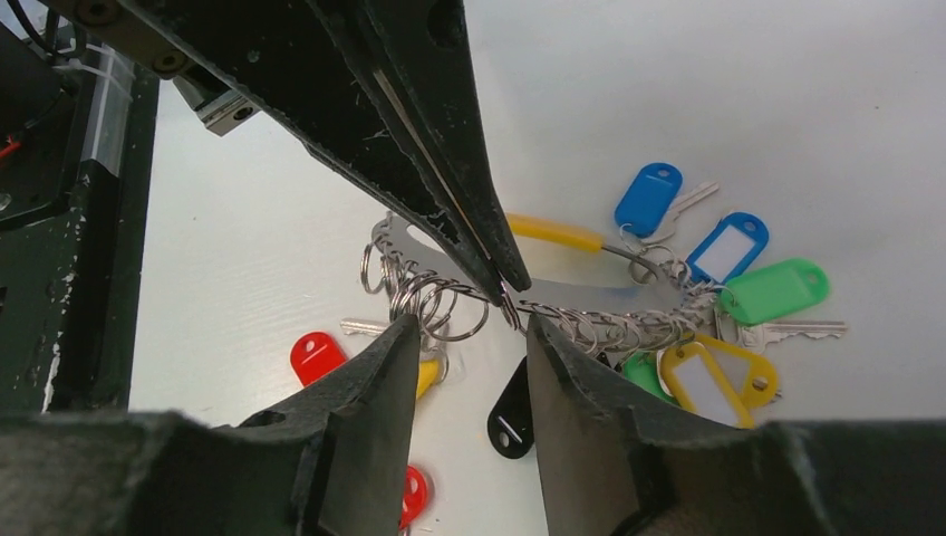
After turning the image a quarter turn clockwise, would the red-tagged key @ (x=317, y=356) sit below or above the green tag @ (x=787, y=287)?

Above

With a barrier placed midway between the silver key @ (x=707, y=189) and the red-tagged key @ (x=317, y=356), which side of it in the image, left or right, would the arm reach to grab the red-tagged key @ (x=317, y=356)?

Left

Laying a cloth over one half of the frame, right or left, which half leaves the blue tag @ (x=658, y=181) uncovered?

Left

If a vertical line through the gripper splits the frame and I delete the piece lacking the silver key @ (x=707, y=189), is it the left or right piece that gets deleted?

Left

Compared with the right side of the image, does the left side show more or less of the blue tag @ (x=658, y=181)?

Less

